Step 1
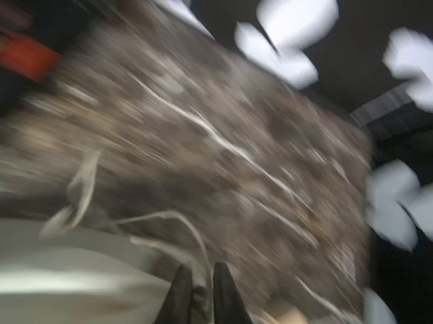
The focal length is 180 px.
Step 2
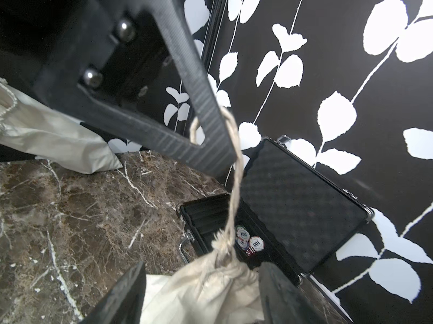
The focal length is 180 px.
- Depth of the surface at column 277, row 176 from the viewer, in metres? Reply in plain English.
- The photo places the surface at column 277, row 176 at a depth of 0.522 m.
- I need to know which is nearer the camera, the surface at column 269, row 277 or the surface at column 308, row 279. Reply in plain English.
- Comparing the surface at column 269, row 277 and the surface at column 308, row 279, the smaller distance from the camera belongs to the surface at column 269, row 277.
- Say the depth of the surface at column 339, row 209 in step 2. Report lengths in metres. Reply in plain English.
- The photo places the surface at column 339, row 209 in step 2 at a depth of 0.416 m.
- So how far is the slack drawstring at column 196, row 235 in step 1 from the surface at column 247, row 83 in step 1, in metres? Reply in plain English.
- A string stretched from the slack drawstring at column 196, row 235 in step 1 to the surface at column 247, row 83 in step 1 would measure 0.233 m.
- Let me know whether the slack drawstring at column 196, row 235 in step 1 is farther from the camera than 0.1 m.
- Yes
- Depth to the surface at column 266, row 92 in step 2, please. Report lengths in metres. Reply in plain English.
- The distance from the camera to the surface at column 266, row 92 in step 2 is 0.569 m.
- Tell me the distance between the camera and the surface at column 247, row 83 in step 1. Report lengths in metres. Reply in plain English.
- The surface at column 247, row 83 in step 1 lies at roughly 0.305 m from the camera.
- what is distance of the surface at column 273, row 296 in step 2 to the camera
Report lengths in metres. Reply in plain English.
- The photo places the surface at column 273, row 296 in step 2 at a depth of 0.079 m.
